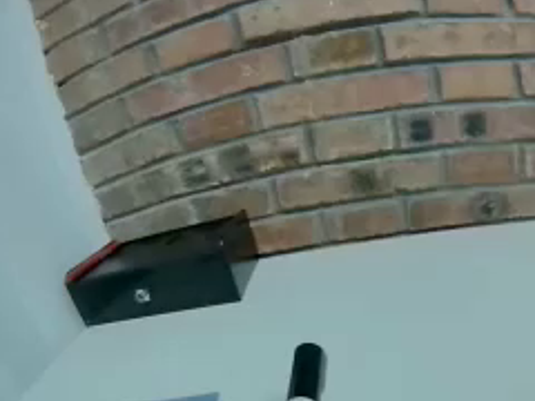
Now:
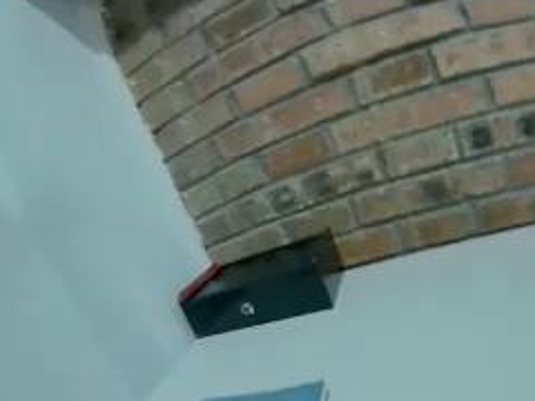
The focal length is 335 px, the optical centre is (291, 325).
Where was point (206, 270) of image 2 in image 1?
[101, 247]
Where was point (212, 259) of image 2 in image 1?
[111, 235]
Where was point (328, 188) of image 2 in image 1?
[248, 165]
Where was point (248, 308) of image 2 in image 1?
[143, 296]
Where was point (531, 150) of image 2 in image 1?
[472, 150]
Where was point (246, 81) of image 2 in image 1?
[169, 35]
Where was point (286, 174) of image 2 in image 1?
[202, 145]
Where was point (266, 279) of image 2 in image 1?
[169, 262]
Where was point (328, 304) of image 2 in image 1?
[235, 296]
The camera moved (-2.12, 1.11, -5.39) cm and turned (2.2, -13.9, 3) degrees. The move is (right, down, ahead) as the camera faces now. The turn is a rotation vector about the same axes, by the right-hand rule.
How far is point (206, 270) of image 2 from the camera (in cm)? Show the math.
In image 1: (101, 247)
Lens distortion: too large to triangulate
Depth ≈ 61.1 cm
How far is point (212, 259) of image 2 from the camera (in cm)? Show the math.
In image 1: (111, 235)
Lens distortion: too large to triangulate
Depth ≈ 64.1 cm
